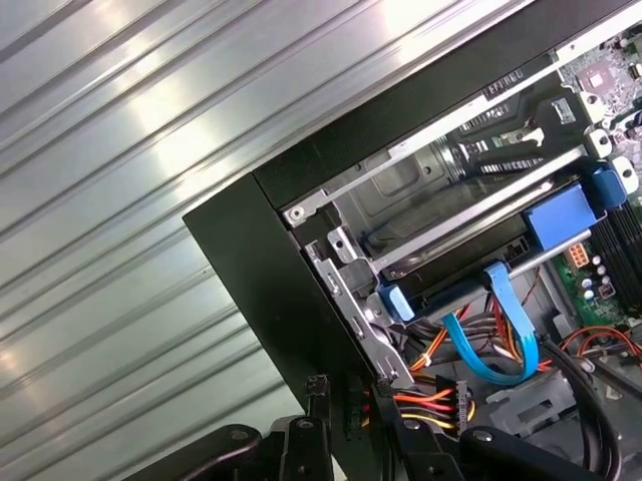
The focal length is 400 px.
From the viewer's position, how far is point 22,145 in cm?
33.1

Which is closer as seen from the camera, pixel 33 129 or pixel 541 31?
pixel 541 31

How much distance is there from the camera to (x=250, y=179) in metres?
0.160

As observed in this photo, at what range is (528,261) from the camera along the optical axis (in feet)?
0.611

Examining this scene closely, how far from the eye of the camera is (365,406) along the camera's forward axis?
0.170m

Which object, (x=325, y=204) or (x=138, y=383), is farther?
(x=138, y=383)

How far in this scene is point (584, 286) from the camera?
31.4cm

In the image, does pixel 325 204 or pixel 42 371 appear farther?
pixel 42 371

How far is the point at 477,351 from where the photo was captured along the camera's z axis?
0.328m

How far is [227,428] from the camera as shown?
0.104 metres

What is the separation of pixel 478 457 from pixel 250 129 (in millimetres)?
289

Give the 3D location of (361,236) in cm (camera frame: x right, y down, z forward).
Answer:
(3.4, -0.7, 33.2)

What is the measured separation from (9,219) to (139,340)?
15.2 cm

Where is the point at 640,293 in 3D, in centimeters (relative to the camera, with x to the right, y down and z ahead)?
(25.8, 3.9, 31.6)

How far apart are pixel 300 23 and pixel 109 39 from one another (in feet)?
0.509

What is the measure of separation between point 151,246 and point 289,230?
220 mm

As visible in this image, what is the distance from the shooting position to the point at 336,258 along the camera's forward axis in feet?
0.607
